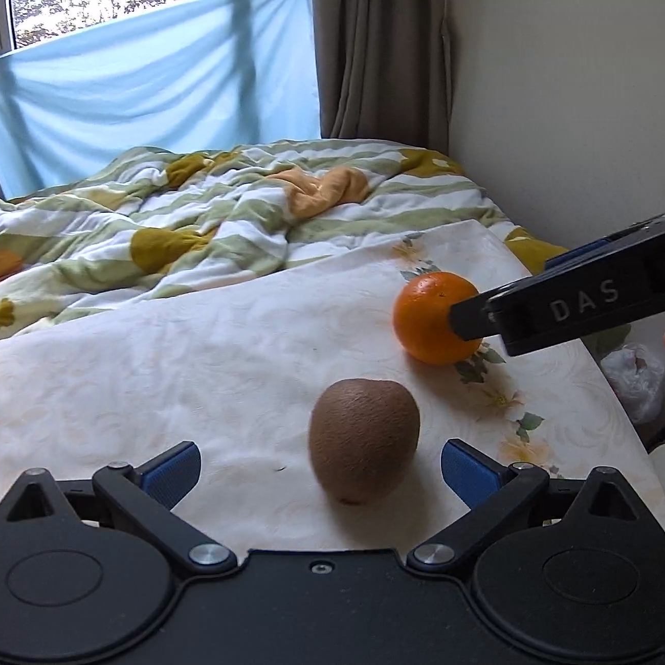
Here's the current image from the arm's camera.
- Give me the depth of the cloth located at column 382, row 54.
Options: 0.428 m | 0.939 m | 0.634 m | 0.289 m
- 0.939 m
- Would the kiwi located at column 362, row 437 make it through a 0.03 m-wide passage?
Options: No | Yes
- No
- For this image, determine the depth of the kiwi located at column 362, row 437.
Options: 0.305 m | 0.160 m
- 0.160 m
- In this picture, how far from the camera is the large orange located at column 422, row 306?
Options: 0.418 m | 0.209 m
- 0.209 m
